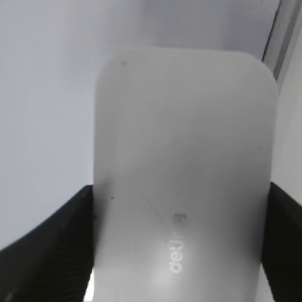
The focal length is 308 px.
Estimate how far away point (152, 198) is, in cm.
10.3
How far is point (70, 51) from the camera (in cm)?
19.5
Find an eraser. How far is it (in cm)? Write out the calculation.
Position in the image: (185, 158)
Edge pixels: (94, 174), (269, 178)
Apparent span = √((269 − 94)² + (178 − 174)²) = 175 px
Actual span ≈ 5.9 cm
Depth = focal length × actual span / apparent span = 308 × 5.9 / 175 = 10.4 cm
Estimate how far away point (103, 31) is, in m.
0.192
